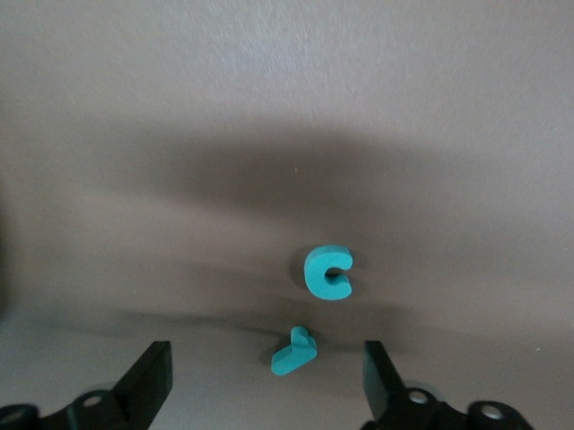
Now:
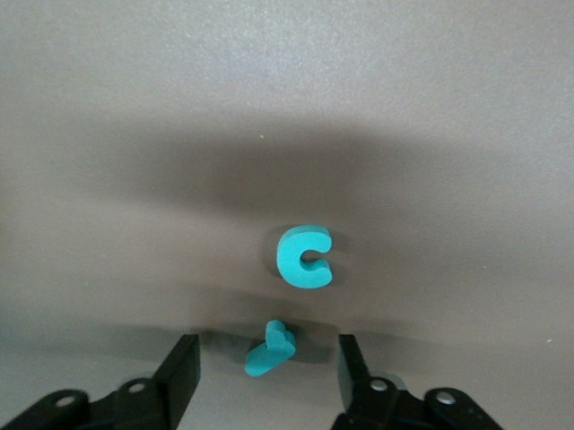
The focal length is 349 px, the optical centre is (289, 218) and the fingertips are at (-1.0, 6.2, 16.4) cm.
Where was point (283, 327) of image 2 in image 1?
[306, 333]
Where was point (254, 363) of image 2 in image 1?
[279, 363]
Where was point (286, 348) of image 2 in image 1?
[309, 351]
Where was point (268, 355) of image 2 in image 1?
[292, 357]
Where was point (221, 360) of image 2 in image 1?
[247, 356]
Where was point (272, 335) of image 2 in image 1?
[296, 339]
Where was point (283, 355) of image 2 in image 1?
[306, 357]
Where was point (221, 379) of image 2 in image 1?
[247, 373]
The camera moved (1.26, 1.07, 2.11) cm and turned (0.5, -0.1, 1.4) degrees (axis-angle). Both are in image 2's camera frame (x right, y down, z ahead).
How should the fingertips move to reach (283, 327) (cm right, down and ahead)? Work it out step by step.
Same point in image 1: (306, 333)
Lens distortion: small
Without the rotation = (306, 333) rotated by (-0.5, 0.1, -1.4) degrees = (310, 336)
Shift in x = 310 - 283 = 27 px
Pixels from centre = 310 - 289 = 21 px
Depth = (focal length × move right - pixels from centre × move ahead) / shift = (349 × 1.26 - 21 × 2.11) / 27 = (439.74 - 44.31) / 27 = 395.43 / 27 = 14.6 cm
Right of the camera = (x - centre x) × depth / focal length = (283 - 289) × 14.6 / 349 = -0.3 cm
Down from the camera = (y - centre y) × depth / focal length = (327 - 218) × 14.6 / 349 = 4.6 cm
From the fingertips = (right, down, depth) - fingertips = (-0.3, 4.6, 14.6) - (-1.0, 6.2, 16.4) = (0.7, -1.6, -1.8) cm
Is that point where the fingertips would close? maybe
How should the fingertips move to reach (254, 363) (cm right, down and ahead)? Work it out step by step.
Same point in image 1: (279, 363)
Lens distortion: small
Without the rotation = (279, 363) rotated by (-0.5, 0.1, -1.4) degrees = (283, 367)
Shift in x = 283 - 254 = 29 px
Pixels from centre = 283 - 289 = -6 px
Depth = (focal length × move right - pixels from centre × move ahead) / shift = (349 × 1.26 - (-6) × 2.11) / 29 = (439.74 - (-12.66)) / 29 = 452.4 / 29 = 15.6 cm
Right of the camera = (x - centre x) × depth / focal length = (254 - 289) × 15.6 / 349 = -1.6 cm
Down from the camera = (y - centre y) × depth / focal length = (363 - 218) × 15.6 / 349 = 6.5 cm
From the fingertips = (right, down, depth) - fingertips = (-1.6, 6.5, 15.6) - (-1.0, 6.2, 16.4) = (-0.6, 0.3, -0.8) cm
Is that point where the fingertips would close? yes
